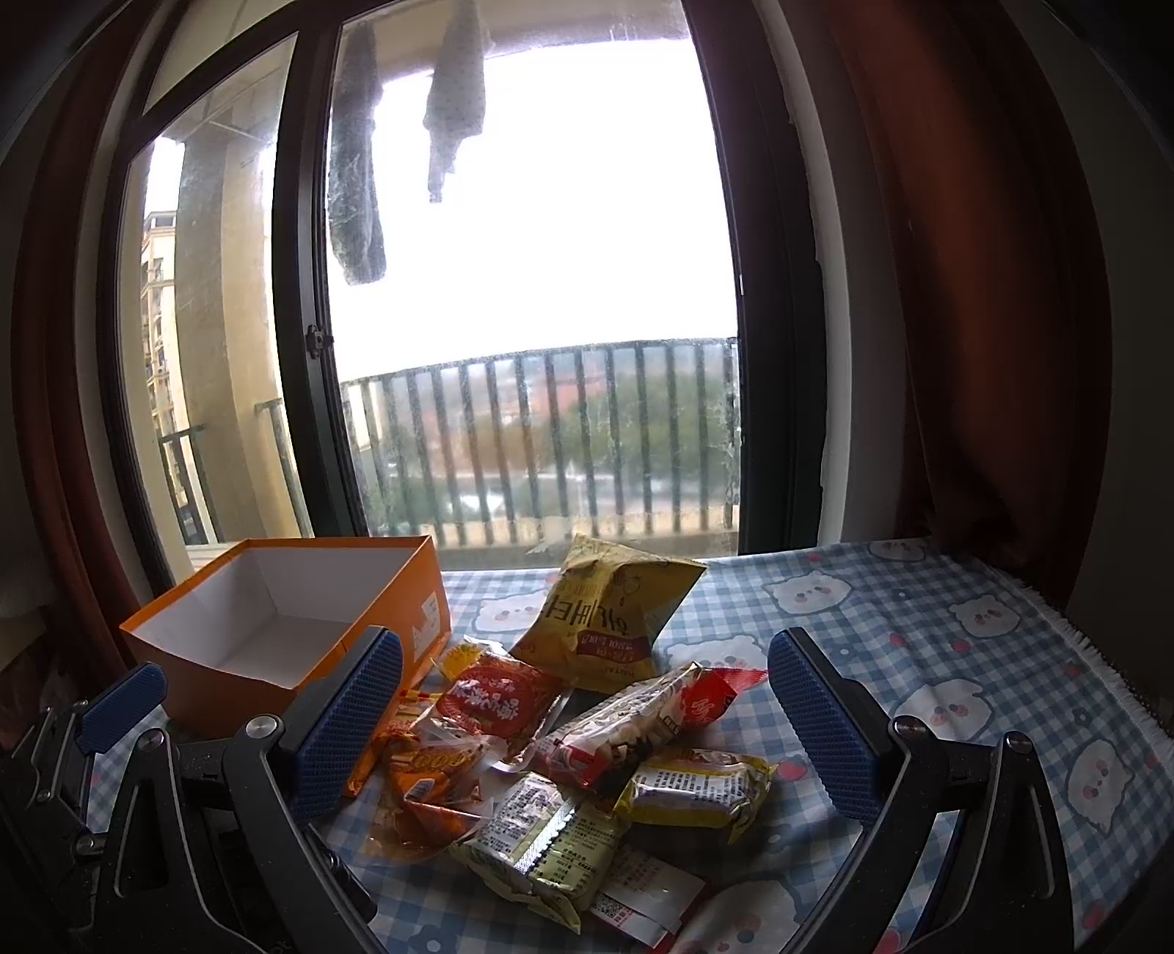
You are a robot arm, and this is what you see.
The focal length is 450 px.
Determine if the yellow chip bag @ column 613, row 597 sits right or left of the orange cardboard box @ column 271, row 614 in the picture.
right
is the yellow chip bag @ column 613, row 597 narrow enough for a gripper opening of 3 inches?
no
